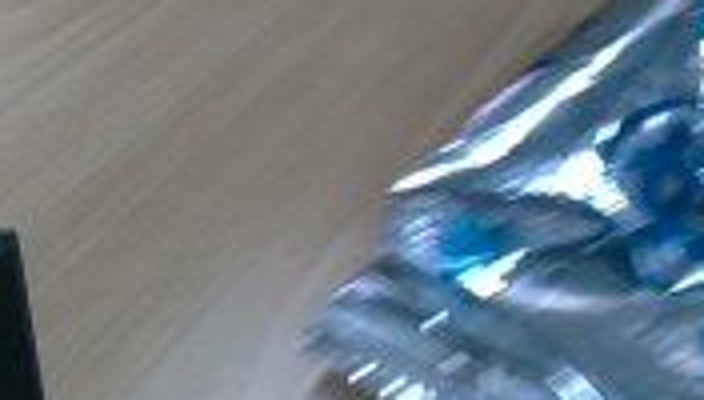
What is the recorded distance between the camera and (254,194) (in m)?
0.188

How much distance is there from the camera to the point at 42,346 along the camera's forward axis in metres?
0.169

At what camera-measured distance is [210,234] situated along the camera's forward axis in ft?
0.599

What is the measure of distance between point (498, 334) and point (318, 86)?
8.2cm

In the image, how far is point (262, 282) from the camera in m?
0.176

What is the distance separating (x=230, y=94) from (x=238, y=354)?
0.212 ft

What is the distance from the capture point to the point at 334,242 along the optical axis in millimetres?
181

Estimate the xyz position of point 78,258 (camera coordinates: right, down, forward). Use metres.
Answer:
(-0.056, 0.012, 0.180)

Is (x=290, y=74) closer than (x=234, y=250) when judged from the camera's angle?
No

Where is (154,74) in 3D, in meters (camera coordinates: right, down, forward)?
(-0.045, -0.029, 0.206)

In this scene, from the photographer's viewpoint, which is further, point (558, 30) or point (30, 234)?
point (558, 30)

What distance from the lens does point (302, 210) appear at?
0.609ft

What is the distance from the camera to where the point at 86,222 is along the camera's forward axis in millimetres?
185

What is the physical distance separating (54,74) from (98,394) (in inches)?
3.18

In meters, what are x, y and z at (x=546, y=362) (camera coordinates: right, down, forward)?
(0.033, 0.027, 0.143)

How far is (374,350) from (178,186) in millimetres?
62

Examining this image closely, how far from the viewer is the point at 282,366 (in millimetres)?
166

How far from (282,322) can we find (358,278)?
0.021m

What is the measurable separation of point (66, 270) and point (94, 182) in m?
0.022

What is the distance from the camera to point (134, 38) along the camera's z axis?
0.212 m
